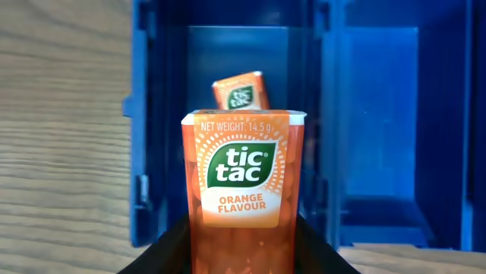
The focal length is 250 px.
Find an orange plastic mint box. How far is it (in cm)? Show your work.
Pixel: (241, 143)
Edges: (187, 191), (298, 191)
Apparent size = 298 − 187 = 111 px
Physical size ≈ 3.4 cm
Distance = focal length × physical size ÷ apparent size = 250 × 3.4 ÷ 111 = 7.7 cm
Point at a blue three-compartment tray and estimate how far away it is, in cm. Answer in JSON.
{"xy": [372, 64], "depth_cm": 19.9}
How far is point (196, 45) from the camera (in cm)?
20.1
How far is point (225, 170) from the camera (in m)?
0.073
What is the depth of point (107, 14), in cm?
20.4
